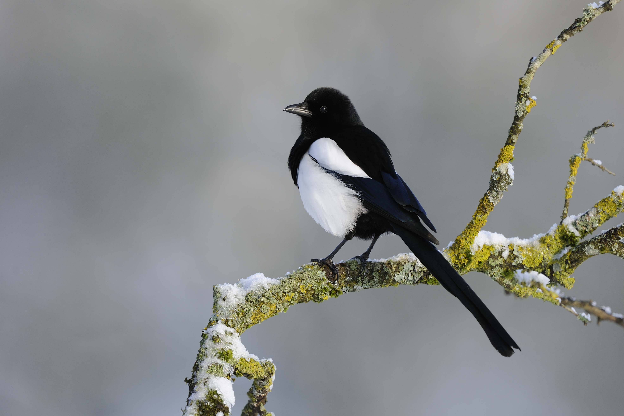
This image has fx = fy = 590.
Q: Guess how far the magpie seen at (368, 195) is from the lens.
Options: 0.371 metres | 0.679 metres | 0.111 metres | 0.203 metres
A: 0.679 metres
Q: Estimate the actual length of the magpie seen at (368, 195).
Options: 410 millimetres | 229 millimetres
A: 410 millimetres
